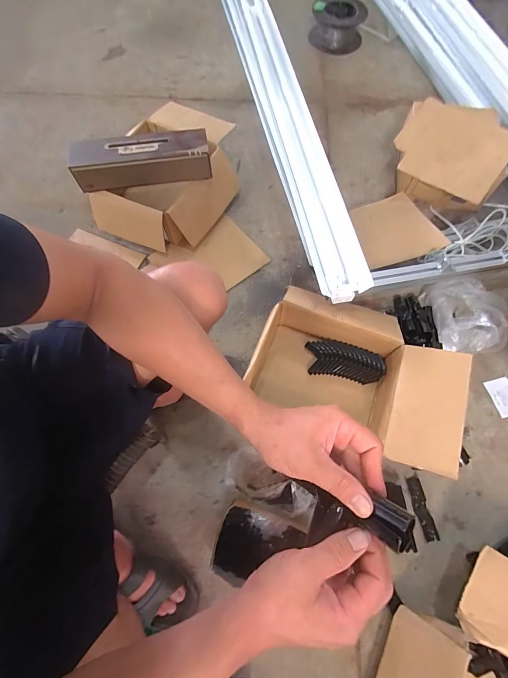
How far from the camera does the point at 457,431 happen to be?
62.4 centimetres

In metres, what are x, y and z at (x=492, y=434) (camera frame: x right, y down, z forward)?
(0.603, 0.241, 0.780)

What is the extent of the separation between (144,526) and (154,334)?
59.1 centimetres

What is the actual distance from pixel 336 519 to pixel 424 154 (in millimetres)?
1160

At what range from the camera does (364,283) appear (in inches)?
28.19

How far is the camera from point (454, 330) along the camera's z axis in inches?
30.62

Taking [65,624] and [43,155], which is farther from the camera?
[43,155]

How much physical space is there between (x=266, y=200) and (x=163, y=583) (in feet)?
3.721

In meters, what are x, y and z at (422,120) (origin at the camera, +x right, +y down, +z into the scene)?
(0.560, -0.725, 1.024)

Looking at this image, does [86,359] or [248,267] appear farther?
[248,267]

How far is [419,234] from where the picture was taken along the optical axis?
866mm

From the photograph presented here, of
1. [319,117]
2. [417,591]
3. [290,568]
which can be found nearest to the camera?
[290,568]

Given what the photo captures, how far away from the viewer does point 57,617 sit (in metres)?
0.365

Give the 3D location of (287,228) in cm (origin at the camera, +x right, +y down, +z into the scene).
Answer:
(10.8, -36.2, 101.1)

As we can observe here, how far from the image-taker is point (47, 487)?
0.423 metres

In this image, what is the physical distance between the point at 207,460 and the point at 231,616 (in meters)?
0.509

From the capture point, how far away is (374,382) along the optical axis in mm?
799

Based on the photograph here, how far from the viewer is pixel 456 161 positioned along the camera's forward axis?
0.970 m

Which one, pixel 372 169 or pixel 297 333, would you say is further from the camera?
pixel 372 169

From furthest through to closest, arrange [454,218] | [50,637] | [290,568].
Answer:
[454,218] > [50,637] > [290,568]

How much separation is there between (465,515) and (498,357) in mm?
424

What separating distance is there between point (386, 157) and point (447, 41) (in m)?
0.705

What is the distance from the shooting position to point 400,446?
2.086 feet
